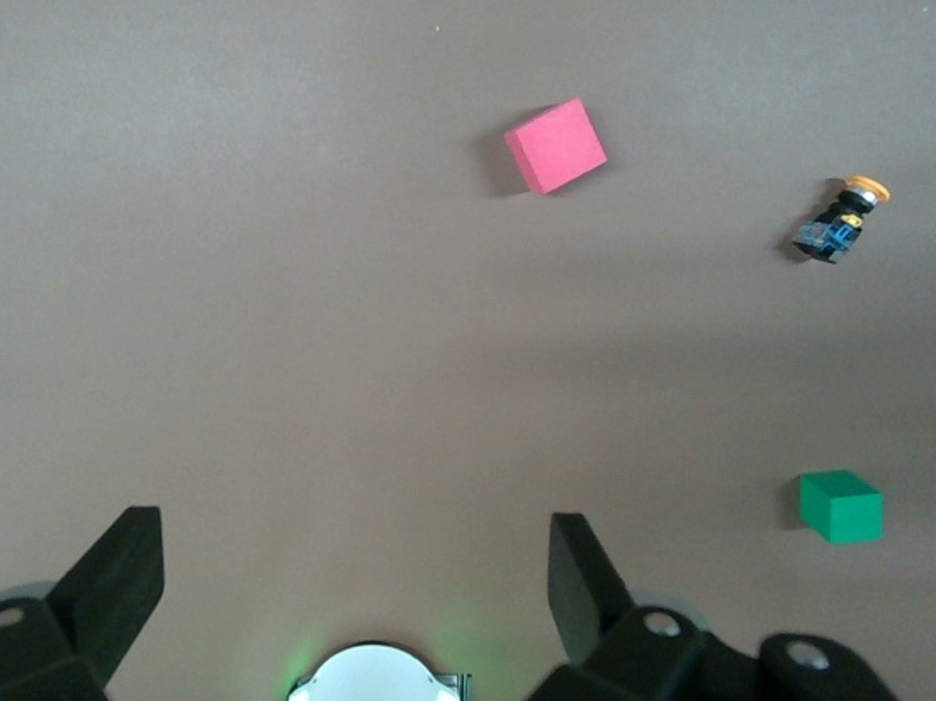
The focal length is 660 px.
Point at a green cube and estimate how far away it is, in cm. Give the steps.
Location: (841, 504)
Opposite edges: (837, 471), (837, 543)
Span in the image = 543 - 471 = 72 px
Physical span ≈ 7.2 cm
Distance = focal length * physical span / span in the image = 660 * 7.2 / 72 = 66.0 cm
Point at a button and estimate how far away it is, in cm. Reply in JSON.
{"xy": [838, 221], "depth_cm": 58.5}
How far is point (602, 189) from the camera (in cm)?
61.7
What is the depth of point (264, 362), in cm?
65.4
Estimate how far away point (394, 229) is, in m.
0.626
